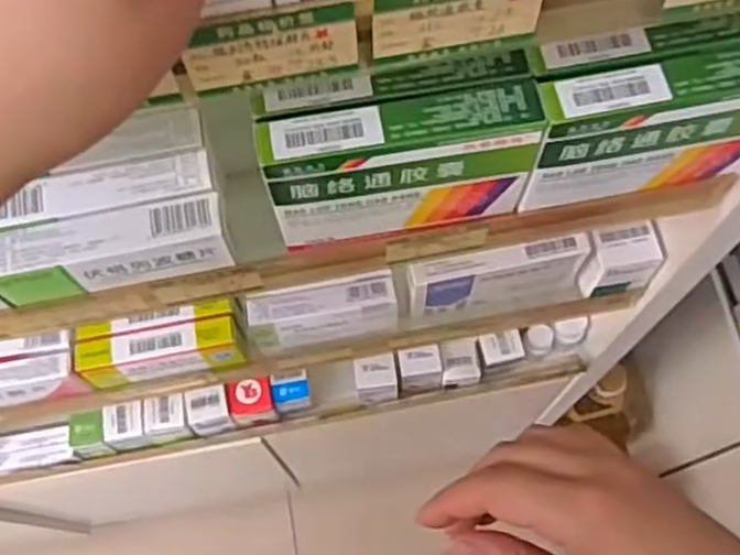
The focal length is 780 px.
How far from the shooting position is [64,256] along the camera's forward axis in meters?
0.39

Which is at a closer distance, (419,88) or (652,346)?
(419,88)

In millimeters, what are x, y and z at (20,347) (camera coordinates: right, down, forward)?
(-250, 50, 562)

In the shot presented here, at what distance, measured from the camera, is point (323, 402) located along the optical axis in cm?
79.5

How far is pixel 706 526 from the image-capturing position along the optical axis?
0.29 meters

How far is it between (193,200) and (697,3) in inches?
9.73

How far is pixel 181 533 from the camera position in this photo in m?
1.39

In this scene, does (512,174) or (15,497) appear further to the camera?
(15,497)

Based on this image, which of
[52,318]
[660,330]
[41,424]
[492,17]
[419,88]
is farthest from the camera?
[660,330]

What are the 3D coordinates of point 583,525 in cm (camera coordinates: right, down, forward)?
(7.7, 8.9, 28.3)

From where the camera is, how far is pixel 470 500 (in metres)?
0.31

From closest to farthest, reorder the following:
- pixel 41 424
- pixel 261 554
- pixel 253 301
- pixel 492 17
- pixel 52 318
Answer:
pixel 492 17
pixel 52 318
pixel 253 301
pixel 41 424
pixel 261 554

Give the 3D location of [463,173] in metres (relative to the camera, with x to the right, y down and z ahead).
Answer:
(0.045, -0.051, 0.382)

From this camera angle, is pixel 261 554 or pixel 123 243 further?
pixel 261 554

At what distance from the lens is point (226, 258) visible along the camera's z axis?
423mm

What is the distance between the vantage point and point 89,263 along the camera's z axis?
0.40 metres

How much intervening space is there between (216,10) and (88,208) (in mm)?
194

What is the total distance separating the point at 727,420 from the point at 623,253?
597mm

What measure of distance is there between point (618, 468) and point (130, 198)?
0.884 ft

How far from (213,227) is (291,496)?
102.8cm

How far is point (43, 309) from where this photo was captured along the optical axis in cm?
44.1

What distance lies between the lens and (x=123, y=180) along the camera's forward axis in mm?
412

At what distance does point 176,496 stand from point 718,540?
4.002 feet
